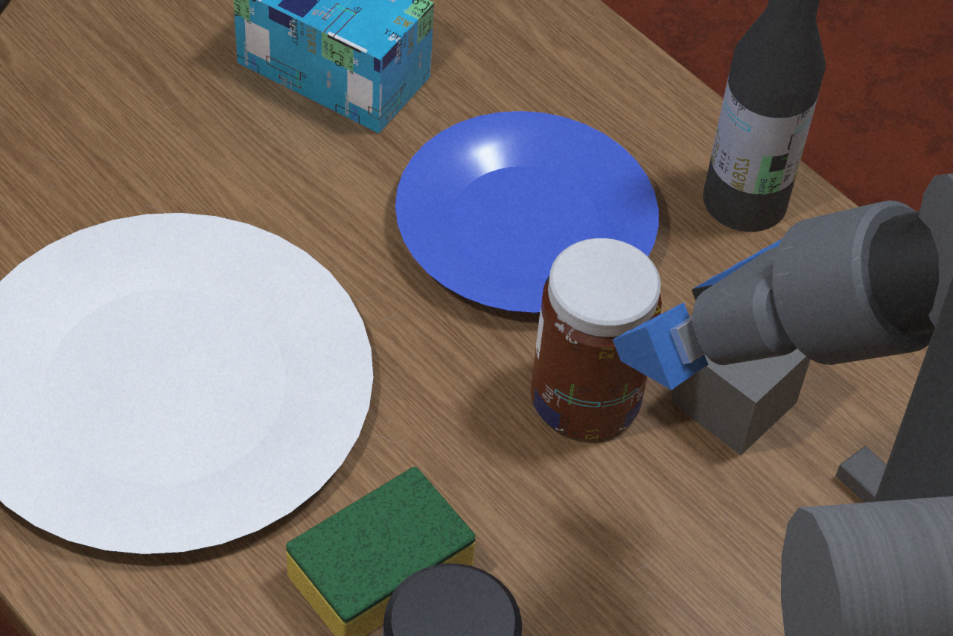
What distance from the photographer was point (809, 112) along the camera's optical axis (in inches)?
50.62

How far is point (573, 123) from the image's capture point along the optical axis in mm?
1395

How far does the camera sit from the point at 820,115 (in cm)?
253.4

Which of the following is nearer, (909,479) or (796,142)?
(909,479)

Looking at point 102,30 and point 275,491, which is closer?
point 275,491

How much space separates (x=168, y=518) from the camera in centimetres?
118.9

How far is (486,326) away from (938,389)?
0.59 m

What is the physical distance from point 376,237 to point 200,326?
0.14 metres

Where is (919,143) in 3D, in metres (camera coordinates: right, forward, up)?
(0.566, 2.514, 0.223)

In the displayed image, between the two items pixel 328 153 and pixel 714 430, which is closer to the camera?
pixel 714 430

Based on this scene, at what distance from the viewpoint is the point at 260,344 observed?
128.1 cm

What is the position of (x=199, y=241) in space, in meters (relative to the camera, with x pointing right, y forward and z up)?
(-0.186, 1.320, 0.051)

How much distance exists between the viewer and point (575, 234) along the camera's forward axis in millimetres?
1352

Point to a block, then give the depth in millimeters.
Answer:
[862,474], 1232 millimeters

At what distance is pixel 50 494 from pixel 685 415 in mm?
403

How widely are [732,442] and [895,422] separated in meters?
0.11

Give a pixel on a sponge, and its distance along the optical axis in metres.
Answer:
[375, 551], 1.154 metres

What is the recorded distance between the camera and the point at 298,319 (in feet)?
4.22

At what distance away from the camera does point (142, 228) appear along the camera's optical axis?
132.2 centimetres
